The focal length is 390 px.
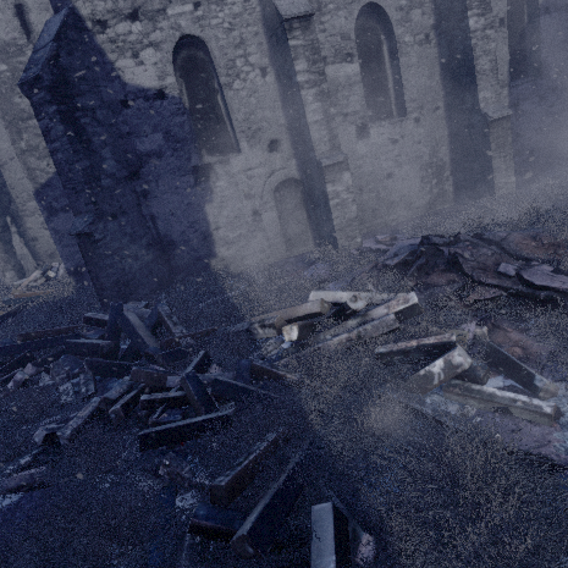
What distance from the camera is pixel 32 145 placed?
9.94 metres

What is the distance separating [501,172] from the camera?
31.4 ft

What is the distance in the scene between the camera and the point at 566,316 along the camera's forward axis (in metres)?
4.30

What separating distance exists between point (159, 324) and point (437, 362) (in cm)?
469

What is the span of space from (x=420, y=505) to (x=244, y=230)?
7.68 metres

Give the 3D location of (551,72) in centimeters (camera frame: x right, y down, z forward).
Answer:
(740, -586, 1079)

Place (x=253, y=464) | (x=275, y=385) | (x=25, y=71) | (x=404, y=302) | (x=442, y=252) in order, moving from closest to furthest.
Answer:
1. (x=253, y=464)
2. (x=275, y=385)
3. (x=404, y=302)
4. (x=442, y=252)
5. (x=25, y=71)

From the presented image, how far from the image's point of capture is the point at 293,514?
10.3 feet

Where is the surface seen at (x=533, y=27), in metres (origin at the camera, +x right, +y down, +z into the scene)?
(6.74, -6.95, 10.50)

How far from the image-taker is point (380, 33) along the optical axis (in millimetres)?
9616

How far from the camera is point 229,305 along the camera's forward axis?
6.73 meters

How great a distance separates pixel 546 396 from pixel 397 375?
4.49 ft

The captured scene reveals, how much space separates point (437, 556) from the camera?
2418 mm

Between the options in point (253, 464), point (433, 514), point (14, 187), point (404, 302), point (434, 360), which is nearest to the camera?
point (433, 514)

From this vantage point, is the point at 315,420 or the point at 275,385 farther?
the point at 275,385

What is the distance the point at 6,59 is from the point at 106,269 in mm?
6313

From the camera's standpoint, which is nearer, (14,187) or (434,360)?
(434,360)

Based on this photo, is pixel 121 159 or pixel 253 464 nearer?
pixel 253 464

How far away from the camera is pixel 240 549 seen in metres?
2.59

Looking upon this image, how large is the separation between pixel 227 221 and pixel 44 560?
24.6 feet

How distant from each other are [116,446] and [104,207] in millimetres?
5213

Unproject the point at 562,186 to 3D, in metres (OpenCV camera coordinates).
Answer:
(6.75, -2.38, 9.54)

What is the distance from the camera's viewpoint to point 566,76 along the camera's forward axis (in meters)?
11.0
